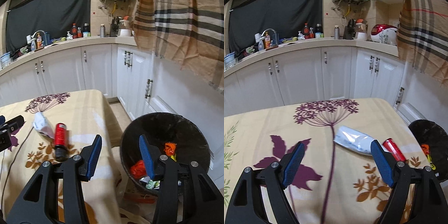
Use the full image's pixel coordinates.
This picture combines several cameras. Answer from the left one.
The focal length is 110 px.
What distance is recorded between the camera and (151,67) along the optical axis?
493 millimetres

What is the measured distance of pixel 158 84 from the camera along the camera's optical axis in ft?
1.563

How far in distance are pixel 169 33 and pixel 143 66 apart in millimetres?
318

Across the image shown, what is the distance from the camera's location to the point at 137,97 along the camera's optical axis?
2.472 ft

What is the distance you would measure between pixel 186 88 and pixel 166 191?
0.389 meters

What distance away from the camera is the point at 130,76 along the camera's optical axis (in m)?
0.788

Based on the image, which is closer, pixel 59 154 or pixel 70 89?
pixel 59 154

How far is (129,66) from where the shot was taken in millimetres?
721

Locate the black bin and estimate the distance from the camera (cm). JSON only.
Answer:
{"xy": [165, 124], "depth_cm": 34.7}

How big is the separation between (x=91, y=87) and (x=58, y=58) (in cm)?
48.4

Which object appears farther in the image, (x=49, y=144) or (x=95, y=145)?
(x=49, y=144)

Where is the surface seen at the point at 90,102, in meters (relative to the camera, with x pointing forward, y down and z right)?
(0.273, -0.026, -0.057)

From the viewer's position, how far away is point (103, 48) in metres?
0.890

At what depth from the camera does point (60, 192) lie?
107 mm

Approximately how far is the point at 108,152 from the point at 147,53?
545 millimetres

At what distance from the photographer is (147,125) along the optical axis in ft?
1.126

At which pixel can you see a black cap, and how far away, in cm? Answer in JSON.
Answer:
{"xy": [60, 154], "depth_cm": 14.1}

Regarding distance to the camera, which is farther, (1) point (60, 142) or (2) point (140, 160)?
(2) point (140, 160)

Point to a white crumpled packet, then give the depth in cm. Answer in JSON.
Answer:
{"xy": [40, 123], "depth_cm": 17.6}

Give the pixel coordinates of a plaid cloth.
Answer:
(206, 39)

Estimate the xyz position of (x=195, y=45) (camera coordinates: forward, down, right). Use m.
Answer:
(0.180, -0.184, 0.222)
